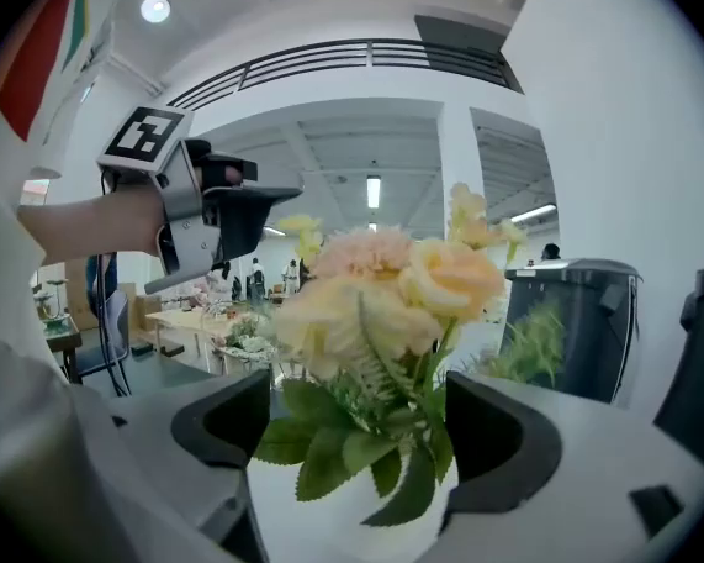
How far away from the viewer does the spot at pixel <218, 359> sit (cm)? Looks like 226.8 centimetres.
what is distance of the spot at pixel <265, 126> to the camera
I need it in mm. That's 1360 millimetres.
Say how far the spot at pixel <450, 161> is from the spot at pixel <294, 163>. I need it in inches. Somewhere around 88.8 inches.
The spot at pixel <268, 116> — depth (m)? The camera is 1.245 metres from the spot at pixel <268, 116>.
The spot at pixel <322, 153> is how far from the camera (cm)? Maybe 222.9 centimetres.
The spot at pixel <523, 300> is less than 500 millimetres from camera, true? No.
